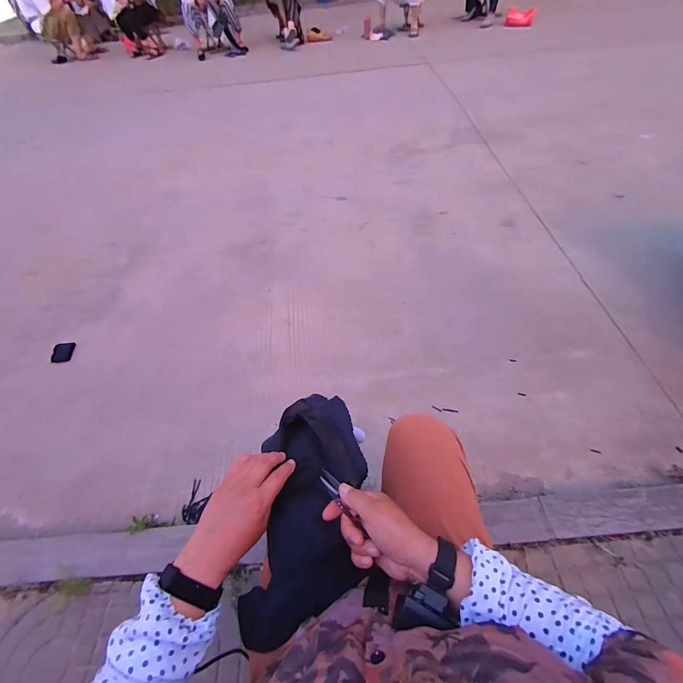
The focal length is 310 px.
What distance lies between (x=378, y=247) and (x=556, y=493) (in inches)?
52.18

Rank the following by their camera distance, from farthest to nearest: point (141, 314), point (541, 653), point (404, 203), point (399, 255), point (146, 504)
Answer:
point (404, 203)
point (399, 255)
point (141, 314)
point (146, 504)
point (541, 653)

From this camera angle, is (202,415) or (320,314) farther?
(320,314)

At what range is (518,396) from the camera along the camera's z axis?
1.18m

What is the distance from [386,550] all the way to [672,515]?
961 millimetres

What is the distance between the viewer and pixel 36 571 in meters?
0.82

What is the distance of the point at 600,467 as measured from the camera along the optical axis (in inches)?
40.60

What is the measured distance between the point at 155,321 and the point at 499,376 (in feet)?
4.91

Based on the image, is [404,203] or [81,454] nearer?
[81,454]

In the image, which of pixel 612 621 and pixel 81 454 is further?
pixel 81 454

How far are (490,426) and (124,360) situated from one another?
1.51 m

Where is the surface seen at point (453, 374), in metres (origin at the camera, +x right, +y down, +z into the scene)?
(0.440, 0.129, 1.214)

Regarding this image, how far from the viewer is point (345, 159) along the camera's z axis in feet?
7.70

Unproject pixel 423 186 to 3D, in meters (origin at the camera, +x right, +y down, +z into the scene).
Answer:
(0.581, -1.093, 2.185)

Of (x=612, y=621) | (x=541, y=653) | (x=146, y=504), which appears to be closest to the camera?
(x=541, y=653)

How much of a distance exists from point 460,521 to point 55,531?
1.24 meters

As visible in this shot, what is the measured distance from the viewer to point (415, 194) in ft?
6.98

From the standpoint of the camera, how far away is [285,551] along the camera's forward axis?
0.43 m

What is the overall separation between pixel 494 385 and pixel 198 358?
1244mm

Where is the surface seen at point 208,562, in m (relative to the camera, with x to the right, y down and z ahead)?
(-0.157, 0.262, 0.367)

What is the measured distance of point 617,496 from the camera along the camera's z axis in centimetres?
87.4

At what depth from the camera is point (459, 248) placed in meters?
1.64

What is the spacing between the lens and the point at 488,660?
25.4 cm
